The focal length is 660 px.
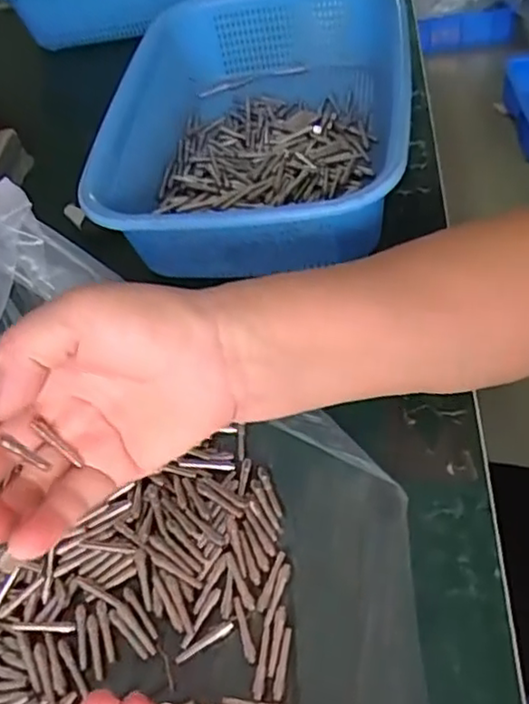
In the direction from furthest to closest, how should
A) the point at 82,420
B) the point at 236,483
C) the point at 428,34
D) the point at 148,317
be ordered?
1. the point at 428,34
2. the point at 236,483
3. the point at 82,420
4. the point at 148,317

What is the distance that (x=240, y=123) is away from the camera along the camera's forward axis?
54.1cm

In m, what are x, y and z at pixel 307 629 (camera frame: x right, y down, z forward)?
(0.019, 0.124, 0.300)

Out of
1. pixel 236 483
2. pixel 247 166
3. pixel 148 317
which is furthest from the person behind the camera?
pixel 247 166

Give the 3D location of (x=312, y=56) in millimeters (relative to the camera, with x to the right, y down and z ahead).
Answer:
(42, -259, 570)

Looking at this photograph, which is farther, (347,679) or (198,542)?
(198,542)

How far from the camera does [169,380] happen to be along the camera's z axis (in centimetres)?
28.2

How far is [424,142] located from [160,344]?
0.313 meters

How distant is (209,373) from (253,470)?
87mm

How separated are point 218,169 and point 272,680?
14.03 inches

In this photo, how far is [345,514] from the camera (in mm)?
326

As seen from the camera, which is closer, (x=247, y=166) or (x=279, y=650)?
(x=279, y=650)

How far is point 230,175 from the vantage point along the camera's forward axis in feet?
1.626

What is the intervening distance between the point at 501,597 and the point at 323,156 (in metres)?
0.327

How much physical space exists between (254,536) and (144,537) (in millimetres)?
55

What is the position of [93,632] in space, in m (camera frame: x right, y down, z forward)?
(-0.080, 0.132, 0.319)

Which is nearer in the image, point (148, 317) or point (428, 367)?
point (148, 317)

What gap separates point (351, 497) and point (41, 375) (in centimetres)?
15.8

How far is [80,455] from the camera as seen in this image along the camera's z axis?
30.1cm

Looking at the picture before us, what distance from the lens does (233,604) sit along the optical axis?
12.30 inches

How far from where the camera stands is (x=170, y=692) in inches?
11.73

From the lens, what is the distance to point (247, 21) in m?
0.572

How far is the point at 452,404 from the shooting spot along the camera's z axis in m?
0.351
